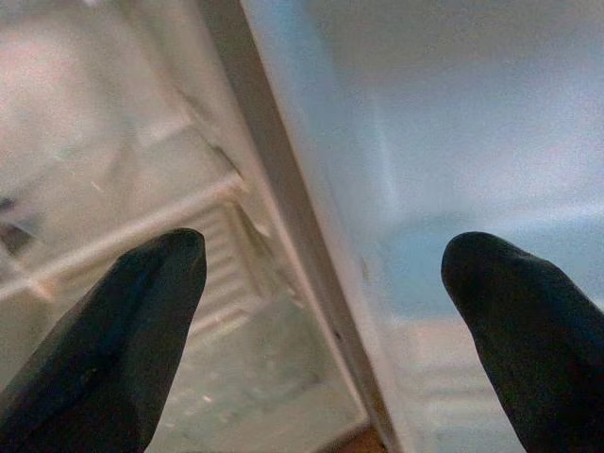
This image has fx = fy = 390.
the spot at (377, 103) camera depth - 8.1 in
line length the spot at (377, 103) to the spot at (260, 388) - 20.5 in
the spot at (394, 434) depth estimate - 11.9 in
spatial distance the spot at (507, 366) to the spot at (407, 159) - 6.6 in
